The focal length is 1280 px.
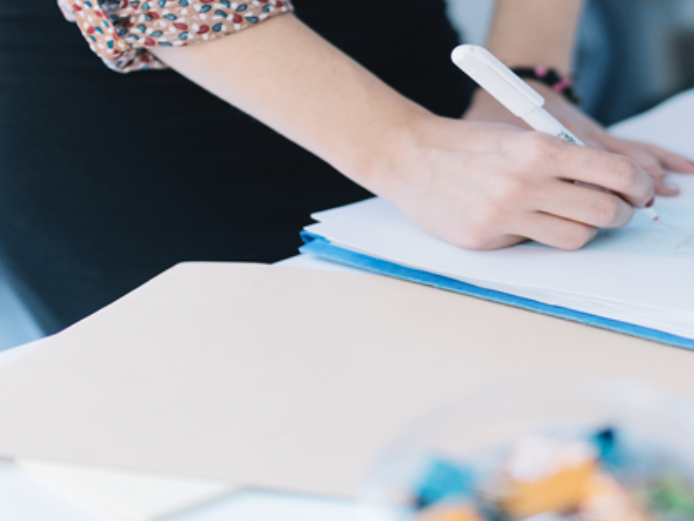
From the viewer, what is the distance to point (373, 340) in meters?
0.59

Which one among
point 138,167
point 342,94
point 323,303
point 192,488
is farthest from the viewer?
point 138,167

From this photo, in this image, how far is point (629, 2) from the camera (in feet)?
5.77

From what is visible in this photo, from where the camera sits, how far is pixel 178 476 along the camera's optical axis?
0.50 meters

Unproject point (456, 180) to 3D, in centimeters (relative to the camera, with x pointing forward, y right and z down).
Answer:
(69, 6, -4)

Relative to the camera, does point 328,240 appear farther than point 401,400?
Yes

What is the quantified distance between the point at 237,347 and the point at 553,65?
56 cm

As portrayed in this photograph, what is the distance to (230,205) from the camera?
1.03 m

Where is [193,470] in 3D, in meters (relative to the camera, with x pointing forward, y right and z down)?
(0.50, -0.06, 0.08)

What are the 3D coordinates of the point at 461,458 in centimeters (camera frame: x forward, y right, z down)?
(39, 3, 6)

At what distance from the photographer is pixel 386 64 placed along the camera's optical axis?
1.08m

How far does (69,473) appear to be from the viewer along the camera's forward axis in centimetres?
51

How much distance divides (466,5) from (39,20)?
1.00 meters

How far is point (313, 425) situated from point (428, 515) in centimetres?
16

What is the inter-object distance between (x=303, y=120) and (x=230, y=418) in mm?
273

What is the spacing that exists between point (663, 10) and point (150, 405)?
4.89 ft

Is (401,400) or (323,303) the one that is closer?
(401,400)

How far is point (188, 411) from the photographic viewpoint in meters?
0.54

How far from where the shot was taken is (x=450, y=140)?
2.36ft

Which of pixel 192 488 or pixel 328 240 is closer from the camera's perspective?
pixel 192 488

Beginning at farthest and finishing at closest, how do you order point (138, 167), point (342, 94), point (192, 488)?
point (138, 167)
point (342, 94)
point (192, 488)

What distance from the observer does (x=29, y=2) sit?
98 centimetres

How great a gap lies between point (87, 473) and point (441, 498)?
0.19 m
